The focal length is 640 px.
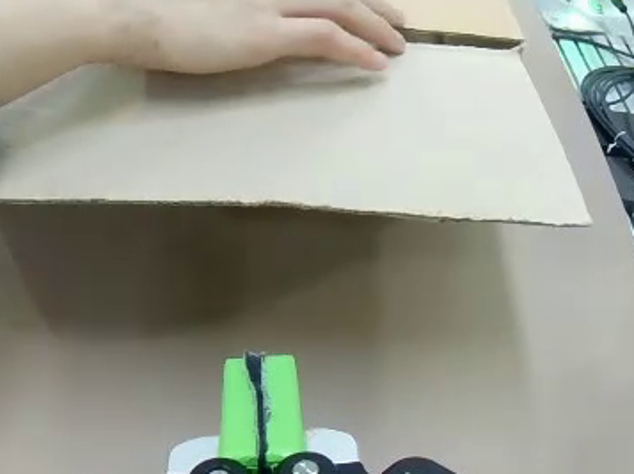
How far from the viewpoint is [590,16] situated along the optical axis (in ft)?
2.658

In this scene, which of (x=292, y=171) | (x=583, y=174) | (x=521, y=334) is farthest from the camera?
(x=583, y=174)

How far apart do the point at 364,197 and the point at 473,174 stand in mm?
52

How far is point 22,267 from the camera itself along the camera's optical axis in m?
0.344

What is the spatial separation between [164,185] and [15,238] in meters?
0.163

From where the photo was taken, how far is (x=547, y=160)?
28.0 centimetres

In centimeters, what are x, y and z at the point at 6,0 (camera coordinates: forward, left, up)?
(22.4, 12.2, 9.5)

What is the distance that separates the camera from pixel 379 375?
1.075 ft

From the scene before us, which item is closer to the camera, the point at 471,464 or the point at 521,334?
the point at 471,464

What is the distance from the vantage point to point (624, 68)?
758 millimetres

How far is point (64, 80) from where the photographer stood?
11.75 inches

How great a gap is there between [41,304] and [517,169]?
10.04 inches

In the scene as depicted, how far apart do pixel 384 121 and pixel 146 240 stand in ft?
0.530

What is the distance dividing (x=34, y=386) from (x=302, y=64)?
21.3 centimetres

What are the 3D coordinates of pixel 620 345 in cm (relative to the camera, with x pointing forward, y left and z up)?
(35.1, -18.1, -6.4)

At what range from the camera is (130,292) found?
0.343m

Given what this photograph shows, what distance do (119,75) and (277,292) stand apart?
0.471ft

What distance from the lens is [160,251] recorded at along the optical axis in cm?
36.2

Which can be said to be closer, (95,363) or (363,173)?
(363,173)

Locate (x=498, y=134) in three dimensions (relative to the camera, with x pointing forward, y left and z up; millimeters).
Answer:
(289, -85, 47)

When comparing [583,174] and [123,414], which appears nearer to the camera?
[123,414]

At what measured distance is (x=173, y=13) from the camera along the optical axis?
25.6cm

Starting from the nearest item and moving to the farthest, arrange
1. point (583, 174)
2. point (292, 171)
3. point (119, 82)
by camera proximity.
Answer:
point (292, 171), point (119, 82), point (583, 174)
